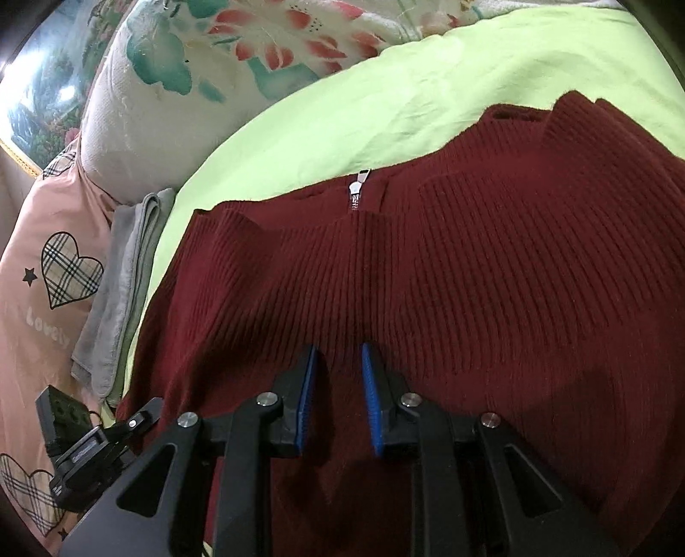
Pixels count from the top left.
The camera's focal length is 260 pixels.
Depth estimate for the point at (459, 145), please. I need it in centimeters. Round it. 12 centimeters
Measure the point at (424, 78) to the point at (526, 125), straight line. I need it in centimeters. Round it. 13 centimeters
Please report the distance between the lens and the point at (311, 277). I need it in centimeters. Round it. 13 centimeters
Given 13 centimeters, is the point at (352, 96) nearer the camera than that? No
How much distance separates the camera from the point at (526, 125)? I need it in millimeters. 97 millimeters
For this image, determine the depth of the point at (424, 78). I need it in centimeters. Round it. 17 centimeters
